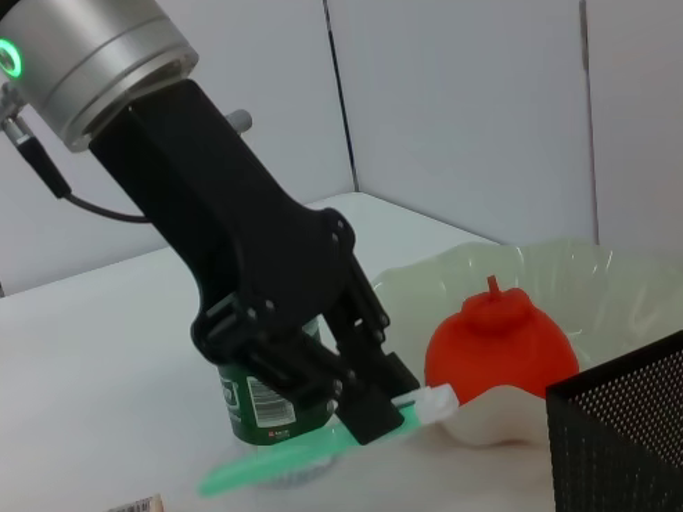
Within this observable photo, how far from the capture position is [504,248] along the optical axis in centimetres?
60.1

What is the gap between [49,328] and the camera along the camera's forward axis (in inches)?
29.48

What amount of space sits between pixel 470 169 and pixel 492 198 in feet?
0.122

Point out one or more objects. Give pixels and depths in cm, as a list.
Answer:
- fruit plate (624, 295): 54.9 cm
- orange (499, 345): 46.9 cm

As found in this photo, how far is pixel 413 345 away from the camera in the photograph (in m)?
0.557

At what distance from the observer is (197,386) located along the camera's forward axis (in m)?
0.603

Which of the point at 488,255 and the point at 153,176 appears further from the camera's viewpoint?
the point at 488,255

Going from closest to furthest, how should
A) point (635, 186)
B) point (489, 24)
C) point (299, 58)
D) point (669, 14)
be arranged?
point (669, 14) < point (635, 186) < point (489, 24) < point (299, 58)

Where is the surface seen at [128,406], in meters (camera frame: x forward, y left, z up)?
(0.593, 0.149, -0.105)

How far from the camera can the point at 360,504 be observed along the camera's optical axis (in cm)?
44.8

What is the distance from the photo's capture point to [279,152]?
3.087 feet

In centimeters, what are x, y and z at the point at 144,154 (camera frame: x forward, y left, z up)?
(30.3, 7.1, 3.7)

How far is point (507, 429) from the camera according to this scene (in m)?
0.449

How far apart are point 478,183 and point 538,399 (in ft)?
1.238

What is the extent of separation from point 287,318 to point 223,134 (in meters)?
0.072

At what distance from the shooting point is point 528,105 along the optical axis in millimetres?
661

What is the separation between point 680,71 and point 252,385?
1.061ft

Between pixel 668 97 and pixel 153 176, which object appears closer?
pixel 153 176
